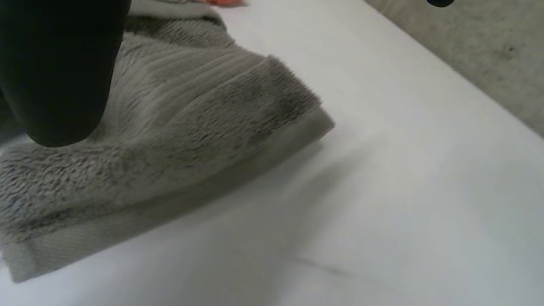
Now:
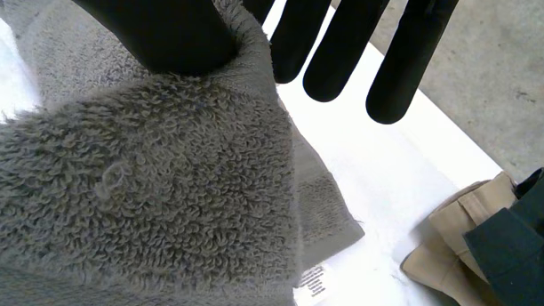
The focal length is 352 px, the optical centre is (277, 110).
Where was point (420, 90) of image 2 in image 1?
[521, 122]
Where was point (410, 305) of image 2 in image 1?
out of view
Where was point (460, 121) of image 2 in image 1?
out of view
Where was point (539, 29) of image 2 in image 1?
out of view
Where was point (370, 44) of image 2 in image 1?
[457, 73]
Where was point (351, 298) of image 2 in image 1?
out of view
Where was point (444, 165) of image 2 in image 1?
out of view
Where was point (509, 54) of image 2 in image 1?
out of view
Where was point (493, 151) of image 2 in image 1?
out of view
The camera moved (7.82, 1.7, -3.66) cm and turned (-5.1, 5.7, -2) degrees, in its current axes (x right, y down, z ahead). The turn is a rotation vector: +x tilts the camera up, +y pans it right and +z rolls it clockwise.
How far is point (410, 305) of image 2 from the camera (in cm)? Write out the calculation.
Same point in image 1: out of view, so can't triangulate
Depth ≈ 29.3 cm
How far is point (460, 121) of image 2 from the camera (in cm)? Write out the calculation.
Same point in image 1: out of view, so can't triangulate
Depth ≈ 60.7 cm
